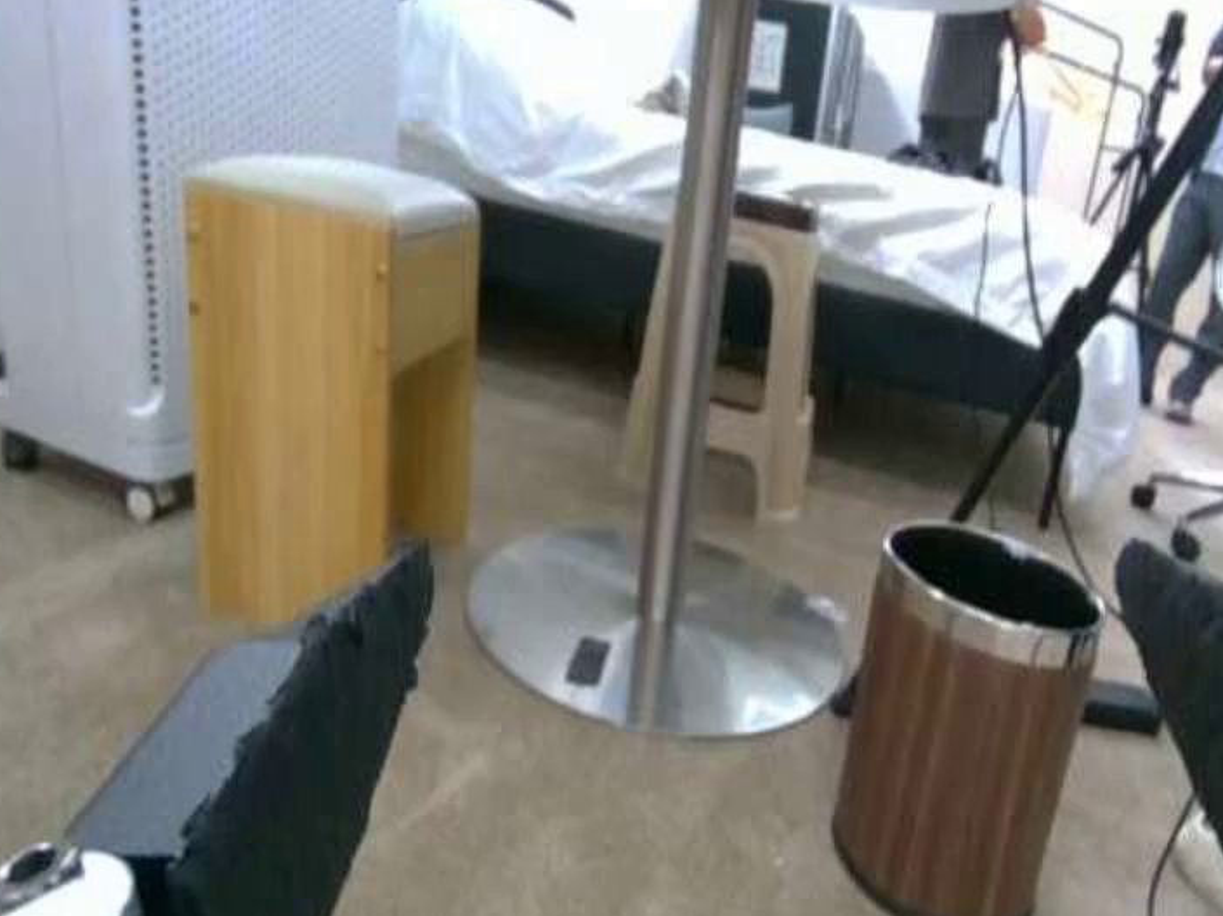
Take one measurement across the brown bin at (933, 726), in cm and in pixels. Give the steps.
Real span ≈ 21.1 cm
Opposite edges: (855, 708), (1069, 758)
Span in the image = √((1069 − 855)² + (758 − 708)²) = 220 px
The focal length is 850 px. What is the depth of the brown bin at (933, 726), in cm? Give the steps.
Depth = focal length × real span ÷ span in the image = 850 × 21.1 ÷ 220 = 81.5 cm
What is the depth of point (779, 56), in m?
5.139
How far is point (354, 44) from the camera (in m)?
1.422
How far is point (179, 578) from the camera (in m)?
1.137
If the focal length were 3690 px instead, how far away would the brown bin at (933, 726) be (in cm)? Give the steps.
Depth = focal length × real span ÷ span in the image = 3690 × 21.1 ÷ 220 = 353.9 cm
